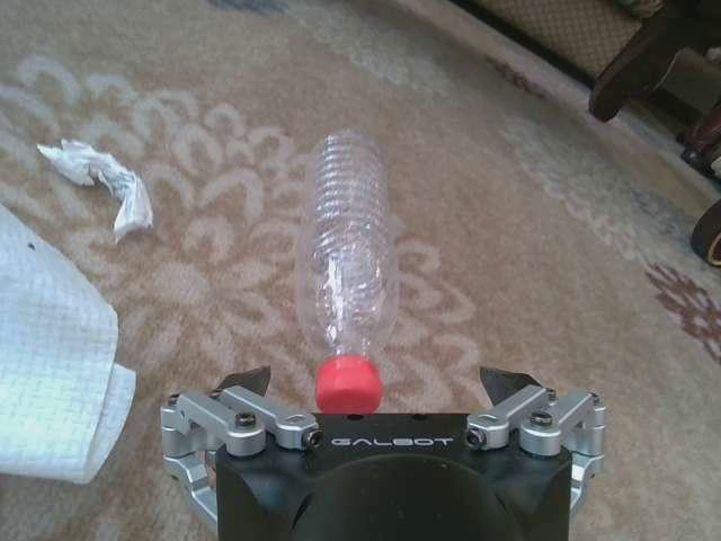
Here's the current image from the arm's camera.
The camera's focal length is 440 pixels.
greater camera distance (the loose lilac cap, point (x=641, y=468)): not in this picture
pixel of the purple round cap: not in view
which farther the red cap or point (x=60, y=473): red cap
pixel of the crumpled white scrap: (x=103, y=177)
